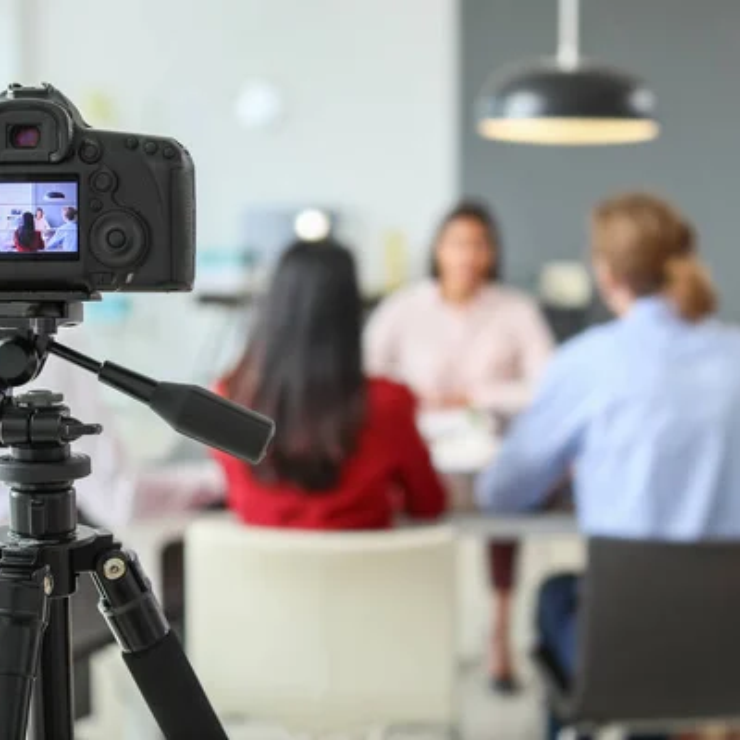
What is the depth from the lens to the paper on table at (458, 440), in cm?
326.2
